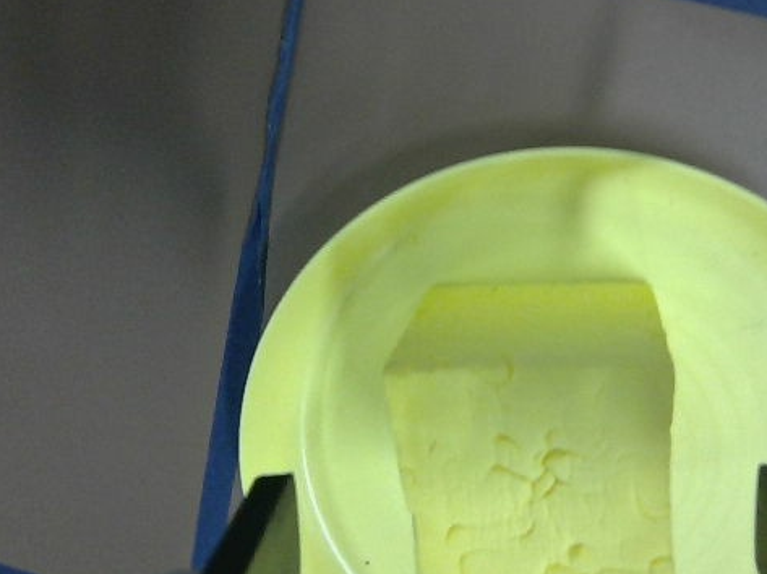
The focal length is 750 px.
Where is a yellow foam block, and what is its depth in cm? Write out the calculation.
Position in the image: (529, 393)
Opposite edges: (397, 448), (668, 442)
Apparent size = sqrt((668 - 397)^2 + (448 - 442)^2) = 271 px
True size ≈ 5.9 cm
Distance from the camera = focal length * true size / apparent size = 750 * 5.9 / 271 = 16.3 cm
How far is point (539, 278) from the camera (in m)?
0.211
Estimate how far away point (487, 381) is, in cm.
16.4
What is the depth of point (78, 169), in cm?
22.8
